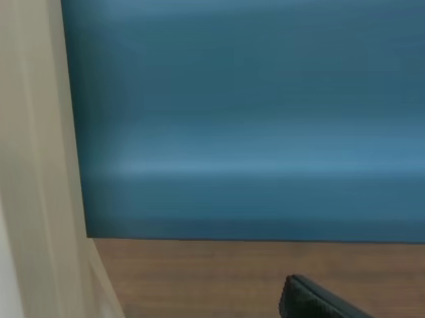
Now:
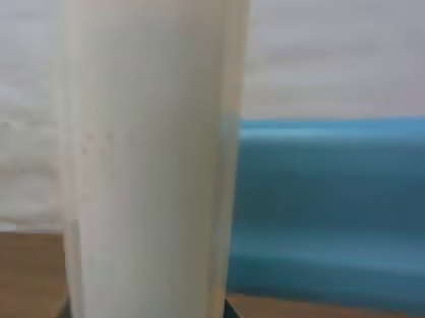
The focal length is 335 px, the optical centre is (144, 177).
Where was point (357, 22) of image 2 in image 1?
out of view
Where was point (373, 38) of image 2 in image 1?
out of view
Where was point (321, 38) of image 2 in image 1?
out of view
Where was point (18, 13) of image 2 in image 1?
out of view
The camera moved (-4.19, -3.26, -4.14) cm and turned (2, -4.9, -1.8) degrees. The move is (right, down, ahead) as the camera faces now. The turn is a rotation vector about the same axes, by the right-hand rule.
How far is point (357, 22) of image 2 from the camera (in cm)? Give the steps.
In image 1: out of view, so can't triangulate
Depth ≈ 34.1 cm
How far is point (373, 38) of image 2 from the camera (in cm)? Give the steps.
In image 1: out of view, so can't triangulate
Depth ≈ 34.4 cm
